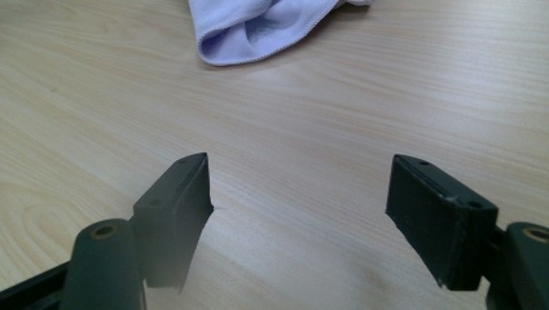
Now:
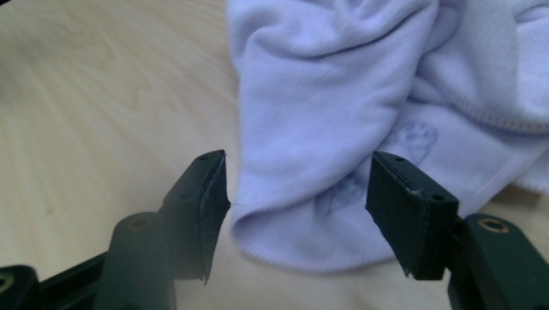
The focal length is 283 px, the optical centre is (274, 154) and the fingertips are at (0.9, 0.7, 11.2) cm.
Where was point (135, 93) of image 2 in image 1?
[103, 26]
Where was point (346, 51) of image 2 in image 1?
out of view
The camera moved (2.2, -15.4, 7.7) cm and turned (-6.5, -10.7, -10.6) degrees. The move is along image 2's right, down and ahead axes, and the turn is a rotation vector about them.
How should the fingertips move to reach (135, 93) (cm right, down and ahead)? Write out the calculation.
Same point in image 1: (103, 26)
Lens distortion: small
With the camera's turn undone = (103, 26) rotated by (6.5, 10.7, 10.6) degrees = (188, -27)
Parallax in y = -27 - 93 = -120 px
Pixels from centre = -27 - 154 = -181 px
Depth = (focal length * move down - pixels from centre * move ahead) / parallax = (283 * (-15.4) - (-181) * 7.7) / (-120) = (-4358.2 - (-1393.7)) / (-120) = -2964.5 / (-120) = 24.7 cm
Right of the camera = (x - centre x) * depth / focal length = (135 - 274) * 24.7 / 283 = -12.1 cm
Down from the camera = (y - centre y) * depth / focal length = (93 - 154) * 24.7 / 283 = -5.3 cm
From the fingertips = (right, down, depth) - fingertips = (-12.1, -5.3, 24.7) - (0.9, 0.7, 11.2) = (-13.0, -6.0, 13.5) cm
Is that point where the fingertips would close? no
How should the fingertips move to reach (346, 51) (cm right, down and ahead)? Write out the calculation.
Same point in image 1: out of view, so can't triangulate
Estimated depth ~ 16.3 cm
Right of the camera = (x - centre x) * depth / focal length = (346 - 274) * 16.3 / 283 = 4.1 cm
Down from the camera = (y - centre y) * depth / focal length = (51 - 154) * 16.3 / 283 = -5.9 cm
From the fingertips = (right, down, depth) - fingertips = (4.1, -5.9, 16.3) - (0.9, 0.7, 11.2) = (3.2, -6.6, 5.1) cm
Is that point where the fingertips would close? no
